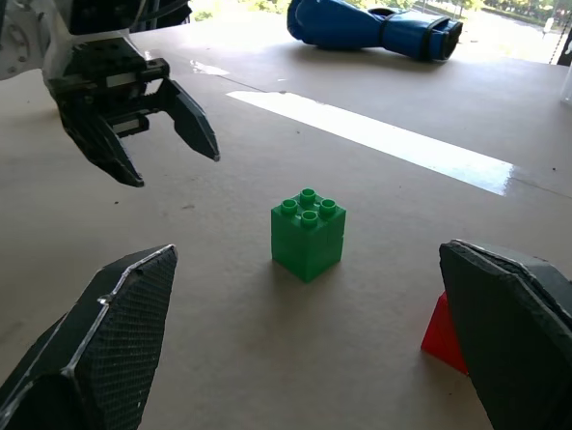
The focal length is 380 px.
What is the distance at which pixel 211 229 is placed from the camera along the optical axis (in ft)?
0.852

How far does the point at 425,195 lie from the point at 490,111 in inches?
8.03

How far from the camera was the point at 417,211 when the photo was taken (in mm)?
276

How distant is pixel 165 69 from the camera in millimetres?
256

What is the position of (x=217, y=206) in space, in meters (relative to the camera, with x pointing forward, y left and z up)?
(0.280, 0.051, 0.006)

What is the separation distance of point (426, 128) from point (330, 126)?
9.7 cm

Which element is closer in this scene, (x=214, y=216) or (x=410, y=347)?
(x=410, y=347)

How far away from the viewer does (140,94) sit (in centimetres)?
25.5

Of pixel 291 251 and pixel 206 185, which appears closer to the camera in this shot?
pixel 291 251

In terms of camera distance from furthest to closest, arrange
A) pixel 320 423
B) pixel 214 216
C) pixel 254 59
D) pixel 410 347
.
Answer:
pixel 254 59 → pixel 214 216 → pixel 410 347 → pixel 320 423

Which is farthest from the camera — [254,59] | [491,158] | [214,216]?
[254,59]

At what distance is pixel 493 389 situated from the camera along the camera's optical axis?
7.6 centimetres

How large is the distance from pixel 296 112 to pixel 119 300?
0.373m

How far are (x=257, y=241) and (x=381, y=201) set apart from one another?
100 millimetres

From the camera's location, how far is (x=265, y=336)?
0.627 ft

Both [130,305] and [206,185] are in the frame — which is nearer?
[130,305]

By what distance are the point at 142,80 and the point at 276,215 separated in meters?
0.129

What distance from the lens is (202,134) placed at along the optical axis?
0.251 meters

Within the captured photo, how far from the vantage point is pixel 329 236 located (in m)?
0.218

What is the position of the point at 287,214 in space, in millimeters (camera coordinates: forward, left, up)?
(214, -1, 1)

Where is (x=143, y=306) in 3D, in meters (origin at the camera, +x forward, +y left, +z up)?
(0.078, 0.030, -0.019)

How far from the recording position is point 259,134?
0.374 meters

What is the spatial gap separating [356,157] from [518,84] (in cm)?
30.6
